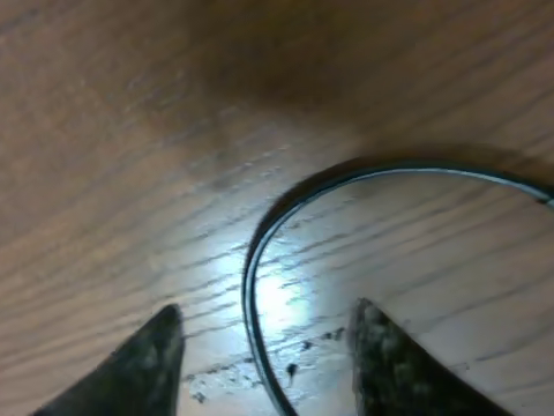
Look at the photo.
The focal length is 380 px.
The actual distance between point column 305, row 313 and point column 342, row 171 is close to 6 cm.
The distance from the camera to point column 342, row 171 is 12 cm.
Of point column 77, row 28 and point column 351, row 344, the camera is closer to point column 77, row 28.
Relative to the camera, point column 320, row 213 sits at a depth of 13 cm.
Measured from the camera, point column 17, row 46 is 11 cm away.
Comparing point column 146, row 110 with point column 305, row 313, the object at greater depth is point column 305, row 313.
